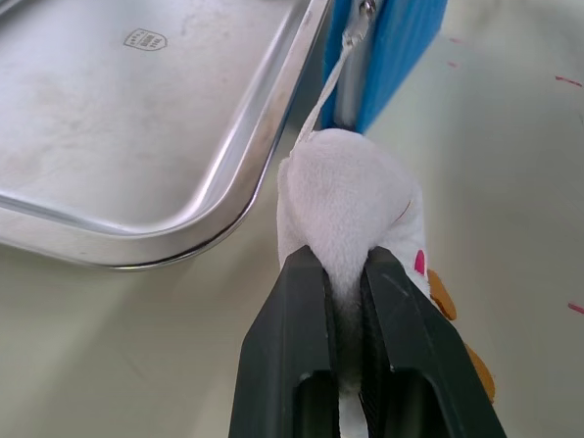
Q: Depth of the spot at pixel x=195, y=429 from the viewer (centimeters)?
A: Depth: 12.6 cm.
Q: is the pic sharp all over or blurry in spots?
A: Slightly soft, blurrier toward the top
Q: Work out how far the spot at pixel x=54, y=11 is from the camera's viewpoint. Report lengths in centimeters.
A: Looks like 25.4 cm.
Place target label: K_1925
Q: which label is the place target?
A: K_1925
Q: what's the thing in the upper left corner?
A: A shiny metal tray
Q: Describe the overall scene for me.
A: Dark gripper fingers are closed around a white, soft-looking item with pink and orange-brown details, over a pale surface with a few red marks. A shiny metal tray sits at the upper left. A bright blue object with a metallic part and a white cord is at the top, just beyond the gripped item.
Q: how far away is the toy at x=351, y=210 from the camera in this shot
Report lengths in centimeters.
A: About 8.1 cm from the camera.
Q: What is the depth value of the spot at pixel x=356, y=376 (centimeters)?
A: The depth is 7.4 cm.
